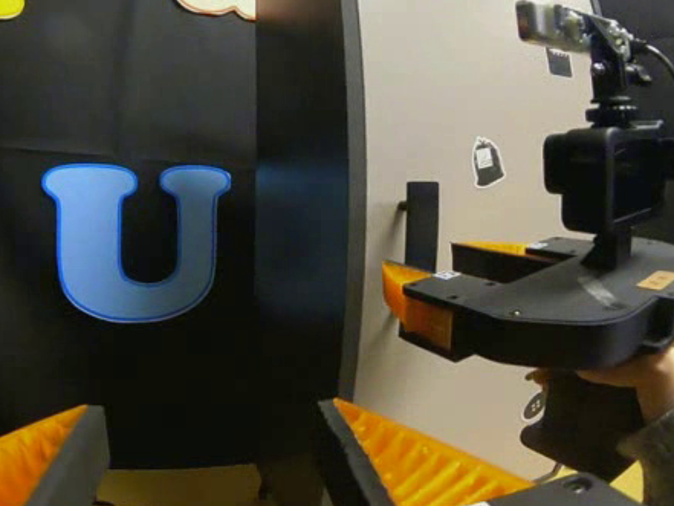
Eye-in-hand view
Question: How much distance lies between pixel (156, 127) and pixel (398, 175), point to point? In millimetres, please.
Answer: From pixel (156, 127) to pixel (398, 175) it is 530 millimetres.

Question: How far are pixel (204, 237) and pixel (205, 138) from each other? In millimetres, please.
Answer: Going straight from pixel (204, 237) to pixel (205, 138) covers 201 millimetres.

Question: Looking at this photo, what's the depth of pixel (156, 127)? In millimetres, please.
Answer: In this image, the depth of pixel (156, 127) is roughly 769 millimetres.

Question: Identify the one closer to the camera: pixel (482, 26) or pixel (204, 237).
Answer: Comparing pixel (482, 26) with pixel (204, 237), the nearer to the camera is pixel (482, 26).

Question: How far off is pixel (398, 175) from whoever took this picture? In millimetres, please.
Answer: The z-distance from the camera to pixel (398, 175) is 417 millimetres.

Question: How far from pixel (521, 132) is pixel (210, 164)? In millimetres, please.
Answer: Measured point to point, pixel (210, 164) and pixel (521, 132) are 553 millimetres apart.

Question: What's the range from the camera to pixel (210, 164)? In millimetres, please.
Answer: Pixel (210, 164) has a depth from the camera of 824 millimetres.

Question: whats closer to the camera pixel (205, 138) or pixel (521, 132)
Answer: Between pixel (205, 138) and pixel (521, 132), the one more in the foreground is pixel (521, 132).

